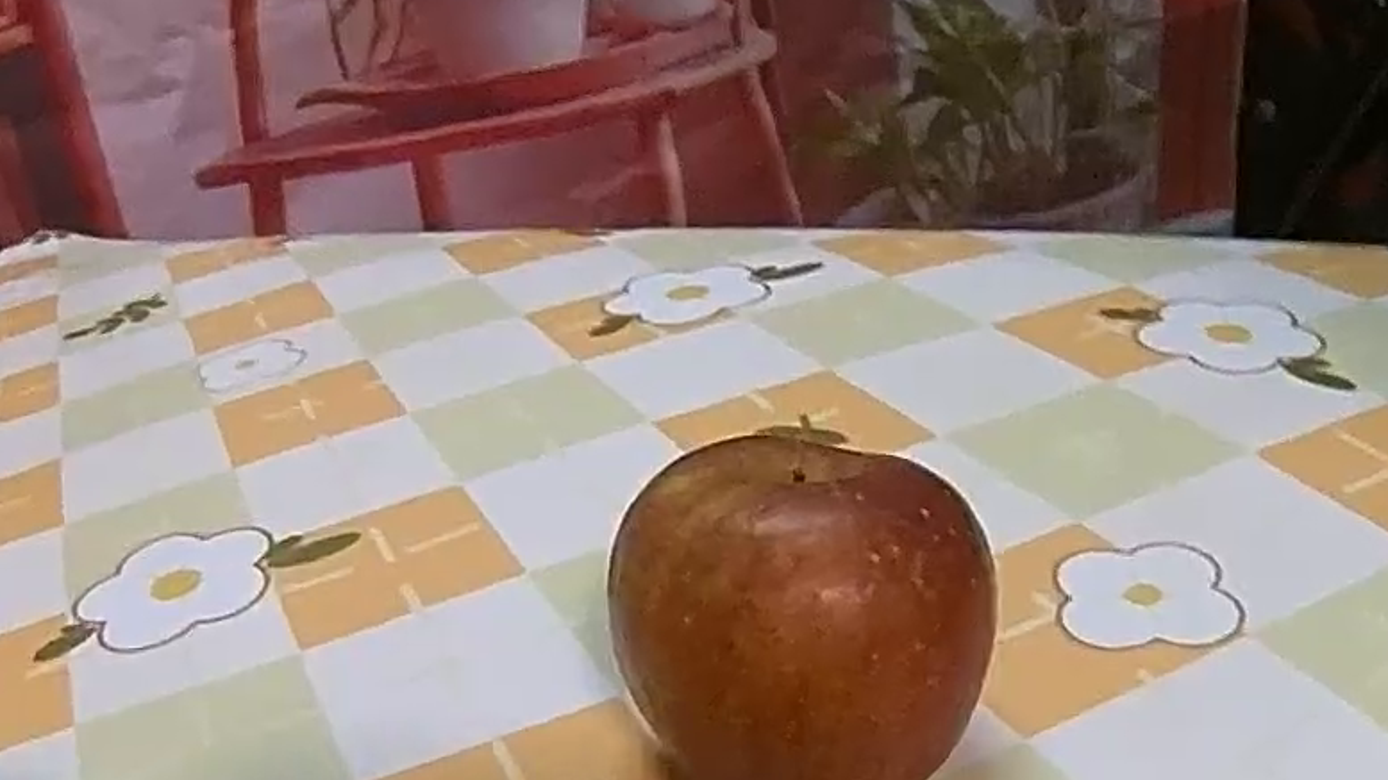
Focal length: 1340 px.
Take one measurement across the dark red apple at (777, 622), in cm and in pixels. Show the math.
True size ≈ 6.1 cm
Opposite edges: (610, 605), (992, 646)
Size in pixels = √((992 − 610)² + (646 − 605)²) = 384 px
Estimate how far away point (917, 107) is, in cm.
109.0
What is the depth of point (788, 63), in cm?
103.3
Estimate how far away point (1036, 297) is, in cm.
40.6
